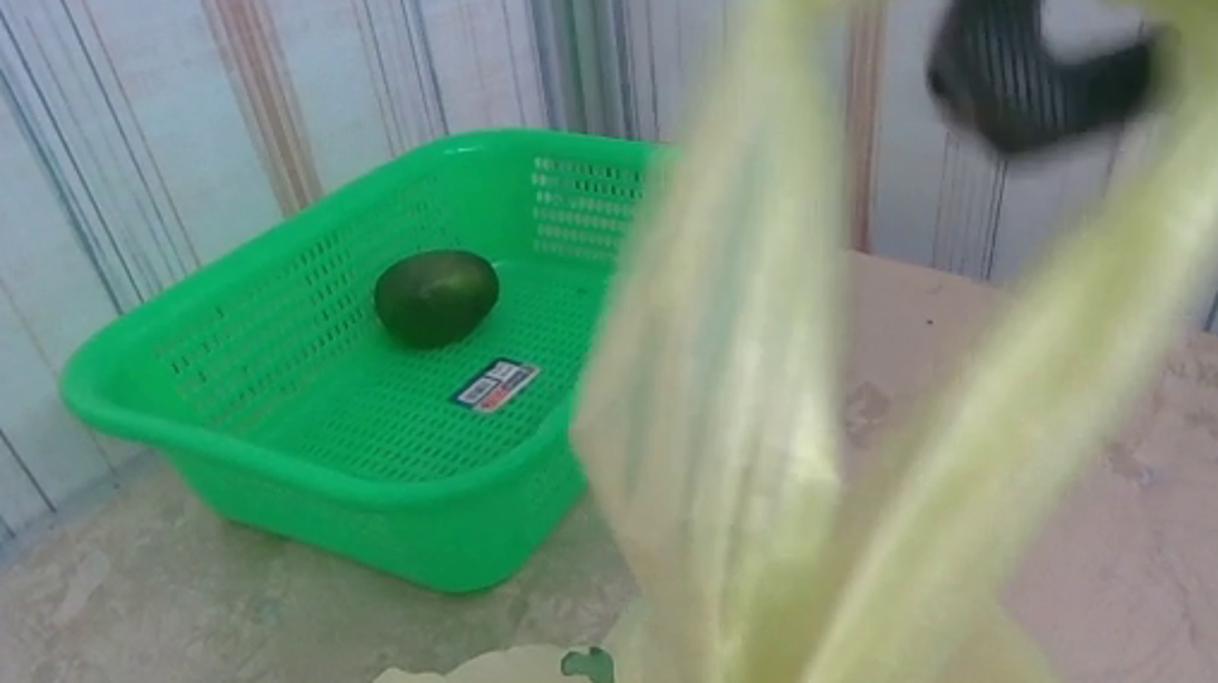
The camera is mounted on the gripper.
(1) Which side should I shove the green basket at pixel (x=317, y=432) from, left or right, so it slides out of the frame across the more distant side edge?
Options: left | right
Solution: left
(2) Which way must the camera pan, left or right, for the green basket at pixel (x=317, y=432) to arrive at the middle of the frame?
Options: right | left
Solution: left
